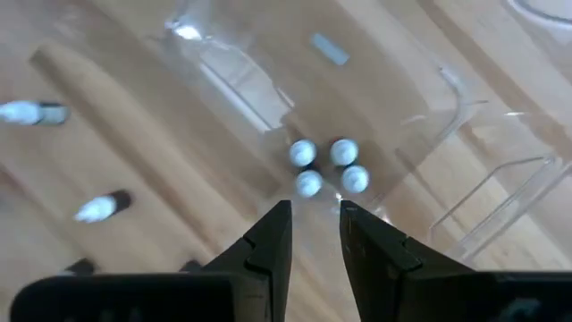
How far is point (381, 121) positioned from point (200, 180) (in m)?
0.160

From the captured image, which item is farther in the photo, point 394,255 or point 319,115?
point 319,115

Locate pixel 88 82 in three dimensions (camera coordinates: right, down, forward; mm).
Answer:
(-174, -68, 247)

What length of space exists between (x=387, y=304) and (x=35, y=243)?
0.337 meters

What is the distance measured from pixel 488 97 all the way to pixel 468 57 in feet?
0.113

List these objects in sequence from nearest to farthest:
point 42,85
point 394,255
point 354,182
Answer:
1. point 394,255
2. point 354,182
3. point 42,85

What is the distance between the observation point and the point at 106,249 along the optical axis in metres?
0.267

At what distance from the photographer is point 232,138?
0.245 m

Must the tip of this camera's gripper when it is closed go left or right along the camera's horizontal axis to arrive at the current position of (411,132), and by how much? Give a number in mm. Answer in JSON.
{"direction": "right", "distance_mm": 87}

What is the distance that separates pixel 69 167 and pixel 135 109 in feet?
0.275

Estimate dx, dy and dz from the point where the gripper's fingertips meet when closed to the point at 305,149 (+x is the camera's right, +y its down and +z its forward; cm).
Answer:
(0.0, -2.7, 9.6)

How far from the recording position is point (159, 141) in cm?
25.0

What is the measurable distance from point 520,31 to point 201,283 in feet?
0.931

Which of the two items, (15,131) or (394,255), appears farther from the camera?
(15,131)

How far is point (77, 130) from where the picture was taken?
0.831 ft

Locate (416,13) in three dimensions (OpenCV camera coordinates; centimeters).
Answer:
(9.7, -11.4, 22.2)

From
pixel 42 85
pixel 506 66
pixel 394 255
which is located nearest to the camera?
pixel 394 255

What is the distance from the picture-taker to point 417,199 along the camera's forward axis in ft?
0.790

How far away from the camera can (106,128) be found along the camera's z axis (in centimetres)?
25.1

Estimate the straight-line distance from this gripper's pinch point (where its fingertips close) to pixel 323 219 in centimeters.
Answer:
14.4

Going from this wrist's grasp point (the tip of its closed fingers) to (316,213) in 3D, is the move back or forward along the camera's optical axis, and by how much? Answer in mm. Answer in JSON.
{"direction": "forward", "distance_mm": 140}

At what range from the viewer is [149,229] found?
262 mm

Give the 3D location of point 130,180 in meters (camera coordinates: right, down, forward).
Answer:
(-0.143, 0.016, 0.256)

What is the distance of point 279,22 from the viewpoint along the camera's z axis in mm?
230

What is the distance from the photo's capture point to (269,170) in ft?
0.809

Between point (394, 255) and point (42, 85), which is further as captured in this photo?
point (42, 85)

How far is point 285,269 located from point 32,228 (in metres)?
0.304
